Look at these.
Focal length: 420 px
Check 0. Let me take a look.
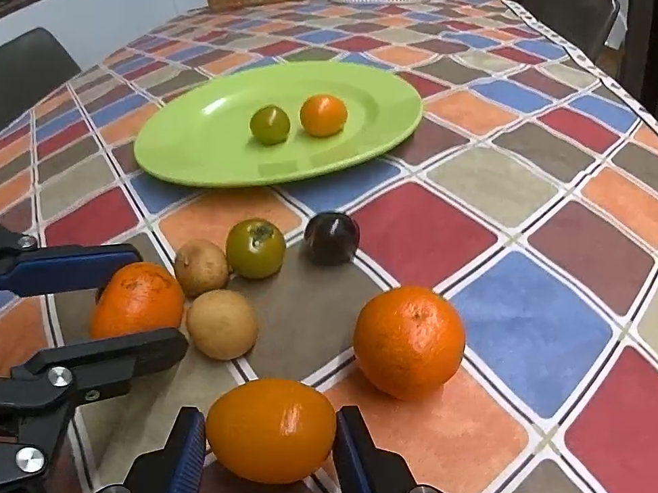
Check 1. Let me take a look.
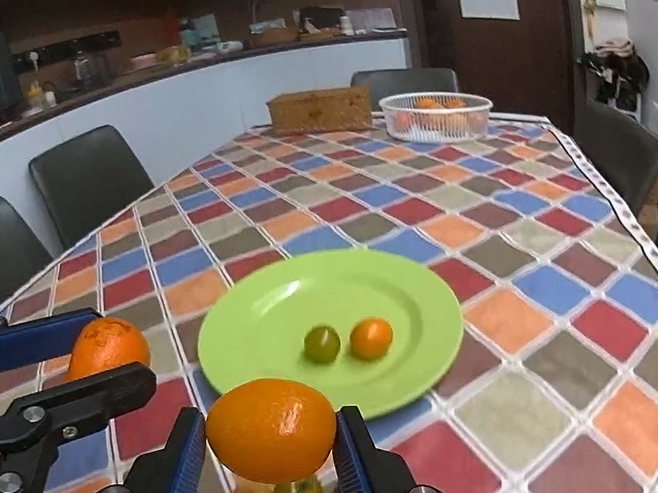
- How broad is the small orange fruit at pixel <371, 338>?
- approx. 3.2 centimeters
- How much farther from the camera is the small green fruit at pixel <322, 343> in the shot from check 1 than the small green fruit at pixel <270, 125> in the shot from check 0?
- 4.6 centimeters
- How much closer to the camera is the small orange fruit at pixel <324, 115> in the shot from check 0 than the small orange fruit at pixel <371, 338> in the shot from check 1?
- 4.2 centimeters
